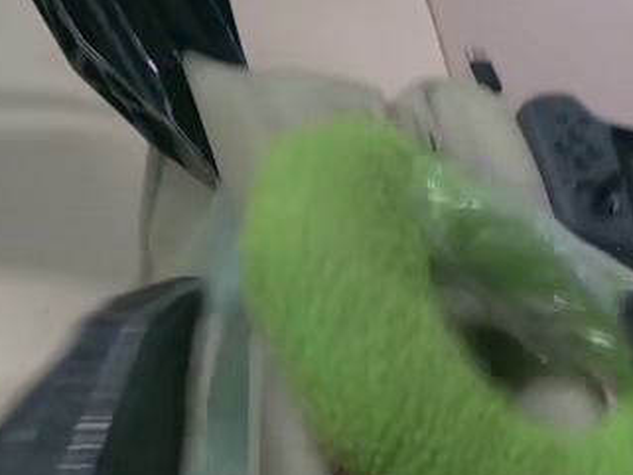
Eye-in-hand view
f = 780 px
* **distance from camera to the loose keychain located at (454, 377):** 9.2 centimeters
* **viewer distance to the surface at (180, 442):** 8.6 centimeters
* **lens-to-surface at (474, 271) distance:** 11.0 centimeters
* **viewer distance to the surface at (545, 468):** 9.1 centimeters
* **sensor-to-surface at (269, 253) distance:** 9.2 centimeters
